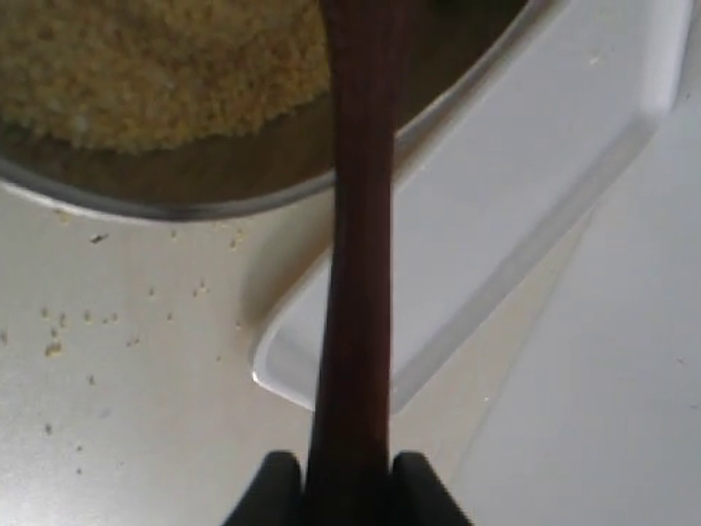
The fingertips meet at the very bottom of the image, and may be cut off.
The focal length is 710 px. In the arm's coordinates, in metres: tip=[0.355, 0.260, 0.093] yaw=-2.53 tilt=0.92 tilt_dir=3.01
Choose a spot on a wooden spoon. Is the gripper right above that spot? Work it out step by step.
Wooden spoon: at (369, 29)
Spot straight below the gripper: (37, 188)
Error right in the picture: about 0.034 m
Error up in the picture: about 0.058 m
Picture right, in the arm's axes = (cos(yaw), sin(yaw)) = (cos(-2.53), sin(-2.53)) = (-0.819, -0.574)
Picture up, in the arm's axes = (-sin(yaw), cos(yaw)) = (0.574, -0.819)
Move = error right * picture right + error up * picture up = 0.034 * (-0.819, -0.574) + 0.058 * (0.574, -0.819) = (0.005, -0.067) m
Target = tip + move = (0.355, 0.260) + (0.005, -0.067) = (0.360, 0.193) m
Distance to move = sqrt(0.005^2 + (-0.067)^2) = 0.067 m
Lined up (within 0.02 m)? 0.067 >= 0.02, so no
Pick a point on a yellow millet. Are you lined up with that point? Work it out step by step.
Yellow millet: at (118, 75)
Spot straight below the gripper: (37, 188)
Error right in the picture: about 0.003 m
Error up in the picture: about 0.055 m
Picture right, in the arm's axes = (cos(yaw), sin(yaw)) = (cos(-2.53), sin(-2.53)) = (-0.819, -0.574)
Picture up, in the arm's axes = (-sin(yaw), cos(yaw)) = (0.574, -0.819)
Move = error right * picture right + error up * picture up = 0.003 * (-0.819, -0.574) + 0.055 * (0.574, -0.819) = (0.029, -0.047) m
Target = tip + move = (0.355, 0.260) + (0.029, -0.047) = (0.384, 0.213) m
Distance to move = sqrt(0.029^2 + (-0.047)^2) = 0.055 m
Lined up (within 0.02 m)? 0.055 >= 0.02, so no
